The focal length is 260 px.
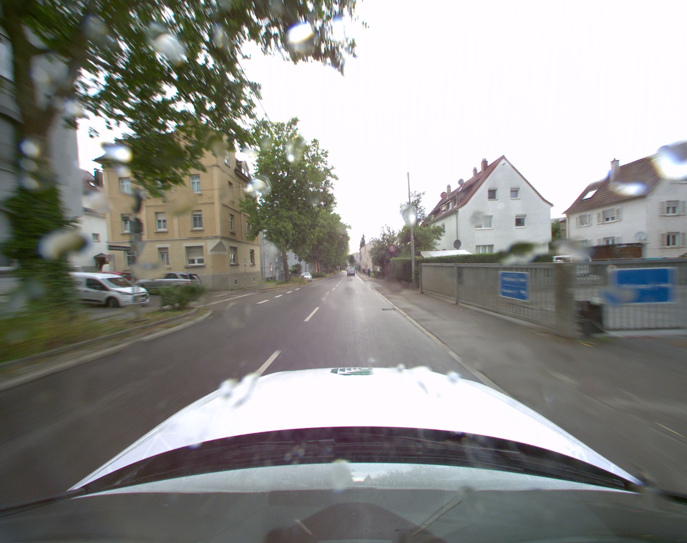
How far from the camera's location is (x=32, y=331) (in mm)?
4579

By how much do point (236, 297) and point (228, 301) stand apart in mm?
2544

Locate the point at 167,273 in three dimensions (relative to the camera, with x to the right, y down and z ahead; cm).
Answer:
(-1402, 28, 1988)

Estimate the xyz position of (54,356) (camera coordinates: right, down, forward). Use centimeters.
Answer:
(-509, 147, 446)

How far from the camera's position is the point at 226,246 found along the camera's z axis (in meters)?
24.6

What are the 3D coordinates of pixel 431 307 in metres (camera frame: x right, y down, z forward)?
(3.15, 1.41, 9.80)

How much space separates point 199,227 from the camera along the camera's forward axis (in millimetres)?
23660

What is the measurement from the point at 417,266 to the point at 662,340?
14.2m

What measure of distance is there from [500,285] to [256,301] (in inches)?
465

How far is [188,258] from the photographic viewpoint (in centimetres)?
2371

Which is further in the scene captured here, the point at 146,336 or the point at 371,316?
the point at 371,316

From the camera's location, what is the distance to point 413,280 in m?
19.2

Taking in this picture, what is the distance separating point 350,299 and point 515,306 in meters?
8.30

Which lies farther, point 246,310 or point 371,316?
point 246,310

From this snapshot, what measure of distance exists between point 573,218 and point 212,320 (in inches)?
1541

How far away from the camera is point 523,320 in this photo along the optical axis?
265 inches

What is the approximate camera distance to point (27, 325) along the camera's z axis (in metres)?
4.53

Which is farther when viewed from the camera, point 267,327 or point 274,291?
point 274,291

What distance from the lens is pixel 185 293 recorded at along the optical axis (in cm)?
1058

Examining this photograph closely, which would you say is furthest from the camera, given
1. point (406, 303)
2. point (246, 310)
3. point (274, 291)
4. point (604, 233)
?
point (604, 233)

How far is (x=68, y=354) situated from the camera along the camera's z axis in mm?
4642

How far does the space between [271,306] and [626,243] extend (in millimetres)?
31327

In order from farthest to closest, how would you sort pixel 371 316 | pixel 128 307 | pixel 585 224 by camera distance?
pixel 585 224, pixel 128 307, pixel 371 316
